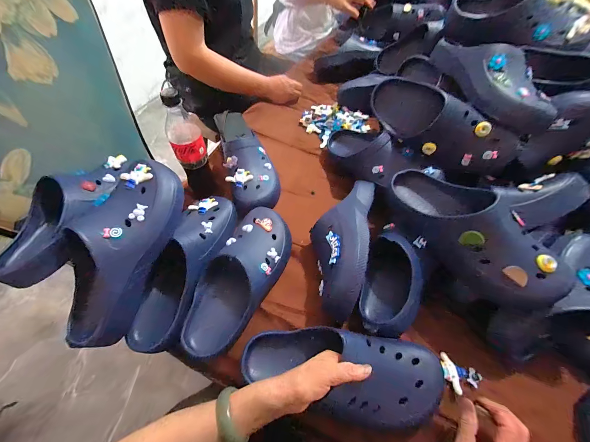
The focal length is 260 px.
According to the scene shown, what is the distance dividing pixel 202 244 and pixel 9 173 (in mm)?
291

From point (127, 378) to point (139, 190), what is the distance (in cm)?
85.1

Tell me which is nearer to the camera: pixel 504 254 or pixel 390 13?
pixel 504 254

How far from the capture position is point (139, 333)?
41.9 centimetres

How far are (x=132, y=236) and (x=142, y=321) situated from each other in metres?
0.16

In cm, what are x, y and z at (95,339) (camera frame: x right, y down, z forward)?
(-27.3, 16.1, 35.3)

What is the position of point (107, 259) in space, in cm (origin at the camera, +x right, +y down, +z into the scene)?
(-24.9, 5.2, 34.4)

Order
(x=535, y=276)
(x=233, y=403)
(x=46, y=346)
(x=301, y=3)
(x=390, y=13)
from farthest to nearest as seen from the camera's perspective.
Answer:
(x=301, y=3), (x=46, y=346), (x=390, y=13), (x=535, y=276), (x=233, y=403)

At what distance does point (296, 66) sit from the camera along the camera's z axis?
1.01 meters

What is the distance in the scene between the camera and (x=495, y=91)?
47.1 cm

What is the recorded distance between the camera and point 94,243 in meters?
0.34

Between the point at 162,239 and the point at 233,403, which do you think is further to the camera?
the point at 162,239

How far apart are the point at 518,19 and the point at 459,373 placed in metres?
0.73

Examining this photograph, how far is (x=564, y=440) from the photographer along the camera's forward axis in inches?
15.26

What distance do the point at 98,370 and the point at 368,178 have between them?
1107 millimetres

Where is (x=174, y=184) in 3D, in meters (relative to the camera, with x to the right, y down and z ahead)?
(-0.194, -0.059, 0.416)

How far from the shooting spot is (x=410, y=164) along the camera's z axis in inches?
21.27

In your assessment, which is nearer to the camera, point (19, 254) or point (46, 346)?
point (19, 254)

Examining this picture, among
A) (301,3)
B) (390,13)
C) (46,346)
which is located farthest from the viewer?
(301,3)

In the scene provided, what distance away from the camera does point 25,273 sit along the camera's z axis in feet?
1.16

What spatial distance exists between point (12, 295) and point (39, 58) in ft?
3.75

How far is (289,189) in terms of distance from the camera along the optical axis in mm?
634

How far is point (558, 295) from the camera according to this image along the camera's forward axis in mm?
365
